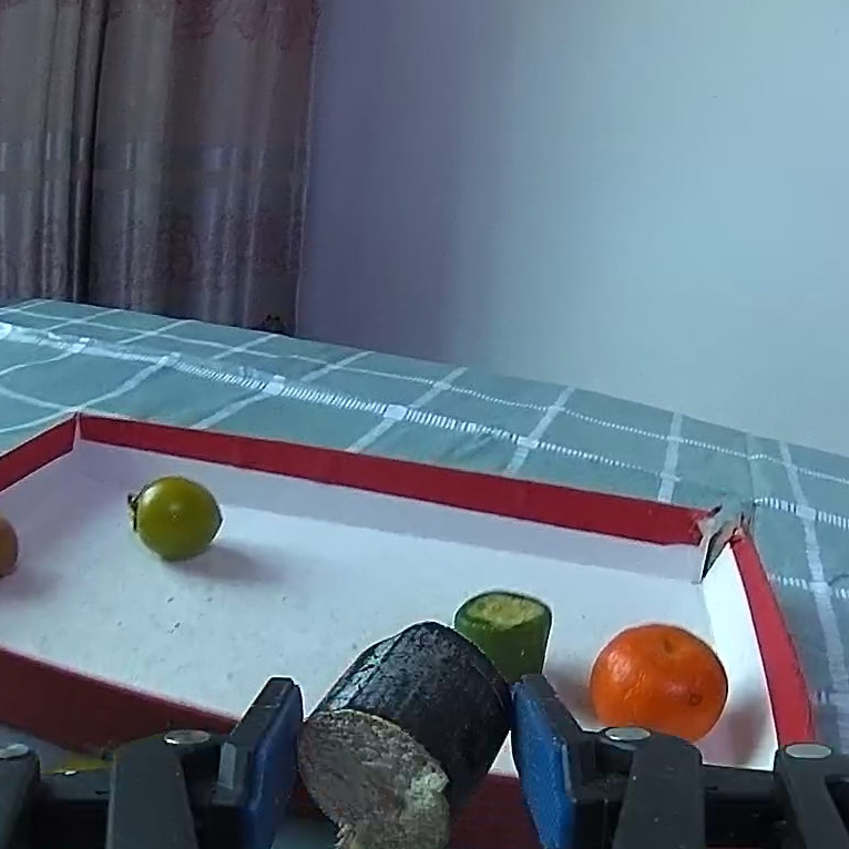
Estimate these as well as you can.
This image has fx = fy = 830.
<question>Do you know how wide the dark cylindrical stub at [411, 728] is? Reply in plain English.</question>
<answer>About 2.8 cm across.</answer>
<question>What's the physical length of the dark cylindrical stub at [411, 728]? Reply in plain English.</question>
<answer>4.2 cm end to end.</answer>
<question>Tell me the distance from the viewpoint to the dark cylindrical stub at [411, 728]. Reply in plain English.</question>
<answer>12.4 cm or so.</answer>
